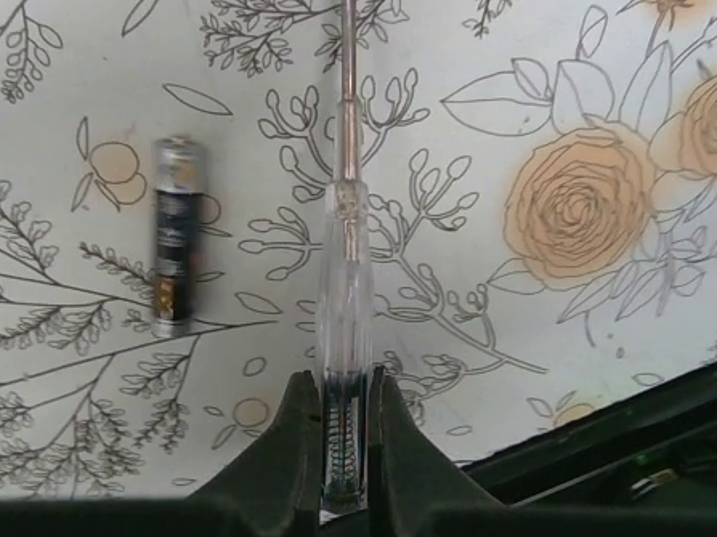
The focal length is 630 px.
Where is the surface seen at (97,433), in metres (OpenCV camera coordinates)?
(-0.065, 0.041, 0.154)

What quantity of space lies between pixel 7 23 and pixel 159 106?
3.0 centimetres

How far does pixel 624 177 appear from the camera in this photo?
0.155m

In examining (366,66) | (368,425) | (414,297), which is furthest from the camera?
(414,297)

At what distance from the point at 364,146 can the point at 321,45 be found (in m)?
0.023

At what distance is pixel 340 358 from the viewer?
13.2 centimetres

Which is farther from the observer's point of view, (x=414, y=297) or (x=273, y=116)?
(x=414, y=297)

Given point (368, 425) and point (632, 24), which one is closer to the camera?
point (368, 425)

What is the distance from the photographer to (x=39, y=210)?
13.2 cm

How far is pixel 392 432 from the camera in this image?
10.5 centimetres

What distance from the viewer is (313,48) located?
0.428 ft

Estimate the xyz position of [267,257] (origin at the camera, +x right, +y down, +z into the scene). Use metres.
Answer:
(-0.021, -0.002, 0.145)

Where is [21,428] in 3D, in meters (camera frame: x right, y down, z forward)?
(-0.082, 0.039, 0.150)

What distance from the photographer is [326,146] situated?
5.45 inches

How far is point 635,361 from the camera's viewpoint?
178mm

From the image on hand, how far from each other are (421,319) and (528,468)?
6.5 cm

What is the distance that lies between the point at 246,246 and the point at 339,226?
0.026 metres

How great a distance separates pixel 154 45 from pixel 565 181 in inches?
3.77

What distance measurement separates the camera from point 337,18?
0.129 m

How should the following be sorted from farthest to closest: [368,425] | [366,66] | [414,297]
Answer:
[414,297] > [366,66] > [368,425]

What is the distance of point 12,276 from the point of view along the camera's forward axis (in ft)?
0.446

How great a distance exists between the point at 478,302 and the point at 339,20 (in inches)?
2.93

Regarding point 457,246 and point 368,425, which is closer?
point 368,425
